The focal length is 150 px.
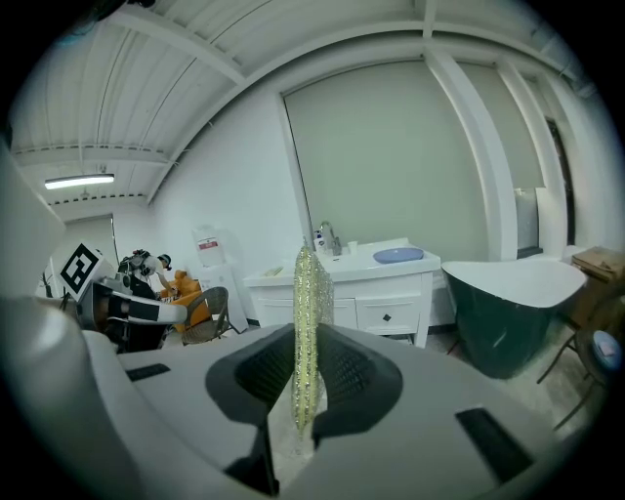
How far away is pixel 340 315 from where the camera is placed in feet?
2.221

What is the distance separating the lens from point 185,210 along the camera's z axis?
70.19 inches

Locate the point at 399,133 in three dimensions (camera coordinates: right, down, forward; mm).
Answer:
(718, -938, 883)

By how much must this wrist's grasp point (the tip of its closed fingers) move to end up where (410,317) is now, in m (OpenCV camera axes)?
(0.460, 0.250, 0.448)

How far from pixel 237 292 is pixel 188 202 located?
1.480m

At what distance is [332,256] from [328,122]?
46.31 inches

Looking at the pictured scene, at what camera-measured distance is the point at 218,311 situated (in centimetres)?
112.1

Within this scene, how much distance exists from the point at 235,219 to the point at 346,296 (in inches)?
51.78

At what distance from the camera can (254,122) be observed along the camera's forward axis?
3.734 feet

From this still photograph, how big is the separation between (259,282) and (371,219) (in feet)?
3.094

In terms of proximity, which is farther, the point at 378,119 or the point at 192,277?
the point at 192,277

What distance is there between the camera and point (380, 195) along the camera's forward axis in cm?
105.2

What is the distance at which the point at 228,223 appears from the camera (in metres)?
1.464

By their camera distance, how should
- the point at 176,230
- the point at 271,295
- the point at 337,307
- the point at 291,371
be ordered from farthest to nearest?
1. the point at 176,230
2. the point at 271,295
3. the point at 337,307
4. the point at 291,371

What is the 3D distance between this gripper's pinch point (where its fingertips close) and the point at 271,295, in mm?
747

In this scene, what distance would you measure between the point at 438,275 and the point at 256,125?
2139 millimetres

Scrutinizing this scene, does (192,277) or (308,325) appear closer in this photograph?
(308,325)

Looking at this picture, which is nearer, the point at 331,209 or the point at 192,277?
the point at 331,209

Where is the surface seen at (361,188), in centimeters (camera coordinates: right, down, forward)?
(41.5, -49.4, 109.2)

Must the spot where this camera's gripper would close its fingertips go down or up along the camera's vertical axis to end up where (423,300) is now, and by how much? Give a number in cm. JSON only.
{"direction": "down", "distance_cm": 16.0}

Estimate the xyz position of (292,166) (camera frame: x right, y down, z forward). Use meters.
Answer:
(-0.147, -0.714, 1.146)

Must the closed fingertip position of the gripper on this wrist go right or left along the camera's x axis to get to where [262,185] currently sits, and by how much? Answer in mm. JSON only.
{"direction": "left", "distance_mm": 420}

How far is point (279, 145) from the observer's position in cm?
109.8

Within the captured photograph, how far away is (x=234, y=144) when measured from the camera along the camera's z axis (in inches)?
49.52

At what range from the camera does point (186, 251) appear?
1953mm

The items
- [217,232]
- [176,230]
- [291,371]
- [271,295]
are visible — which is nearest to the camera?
[291,371]

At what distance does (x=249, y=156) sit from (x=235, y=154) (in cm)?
21.4
